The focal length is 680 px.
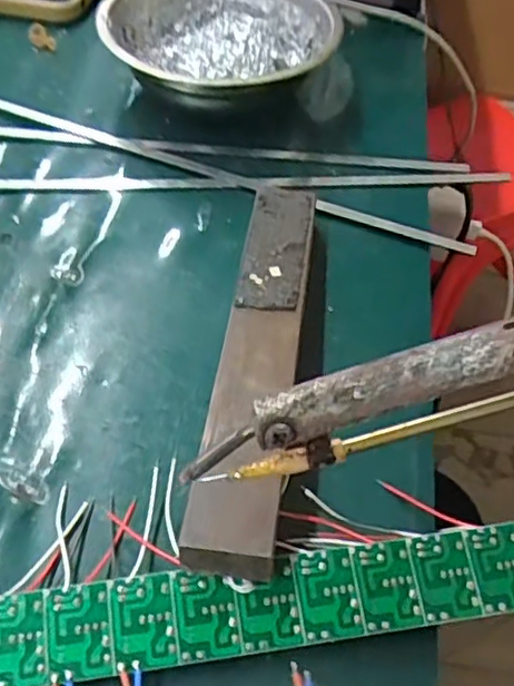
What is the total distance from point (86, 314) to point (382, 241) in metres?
0.144

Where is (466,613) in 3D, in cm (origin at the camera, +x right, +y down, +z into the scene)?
(6.6, 8.5, 20.9)

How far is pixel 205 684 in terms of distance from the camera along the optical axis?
20.1 centimetres

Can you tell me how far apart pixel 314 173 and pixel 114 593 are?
0.794ft

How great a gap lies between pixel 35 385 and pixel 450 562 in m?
0.167

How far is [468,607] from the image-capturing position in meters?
0.210

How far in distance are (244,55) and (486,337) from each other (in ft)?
0.962

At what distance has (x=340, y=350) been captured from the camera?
29.1 centimetres

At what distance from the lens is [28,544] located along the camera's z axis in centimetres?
22.6

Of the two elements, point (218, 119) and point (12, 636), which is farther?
point (218, 119)

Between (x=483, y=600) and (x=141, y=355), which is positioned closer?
(x=483, y=600)

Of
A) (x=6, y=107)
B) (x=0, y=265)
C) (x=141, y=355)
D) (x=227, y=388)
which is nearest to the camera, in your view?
(x=227, y=388)

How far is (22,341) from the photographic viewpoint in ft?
0.927

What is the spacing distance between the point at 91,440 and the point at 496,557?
5.84 inches

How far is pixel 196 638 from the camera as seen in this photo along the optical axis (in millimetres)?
199

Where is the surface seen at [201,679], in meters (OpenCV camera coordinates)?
(-0.017, 0.103, 0.202)

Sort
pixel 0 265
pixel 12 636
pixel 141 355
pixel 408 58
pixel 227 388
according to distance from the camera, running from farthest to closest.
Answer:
1. pixel 408 58
2. pixel 0 265
3. pixel 141 355
4. pixel 227 388
5. pixel 12 636

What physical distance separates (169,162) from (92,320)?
11.4cm

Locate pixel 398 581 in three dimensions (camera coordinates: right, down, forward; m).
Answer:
(0.045, 0.075, 0.211)

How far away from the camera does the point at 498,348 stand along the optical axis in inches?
6.31

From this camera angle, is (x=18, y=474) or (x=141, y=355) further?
(x=141, y=355)

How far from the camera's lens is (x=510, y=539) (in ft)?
0.722

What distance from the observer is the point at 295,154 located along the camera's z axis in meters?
0.367
